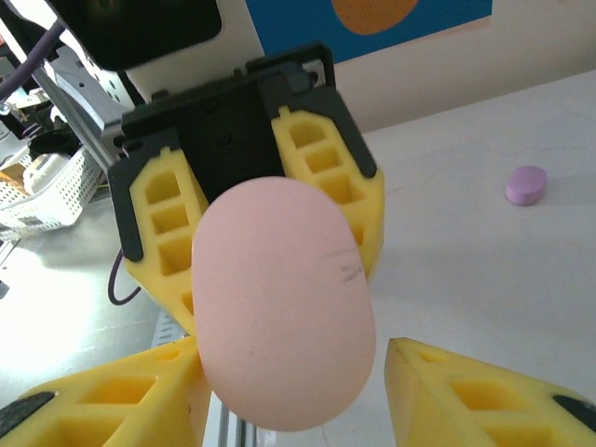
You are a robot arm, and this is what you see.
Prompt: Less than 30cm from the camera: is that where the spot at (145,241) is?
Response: yes

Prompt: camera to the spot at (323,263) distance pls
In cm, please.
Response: approx. 8.4cm

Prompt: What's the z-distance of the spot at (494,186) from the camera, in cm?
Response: approx. 51.1cm

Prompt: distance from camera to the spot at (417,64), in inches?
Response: approx. 27.1in

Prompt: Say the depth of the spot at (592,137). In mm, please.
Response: approx. 527mm

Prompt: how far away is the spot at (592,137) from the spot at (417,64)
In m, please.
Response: approx. 0.312m

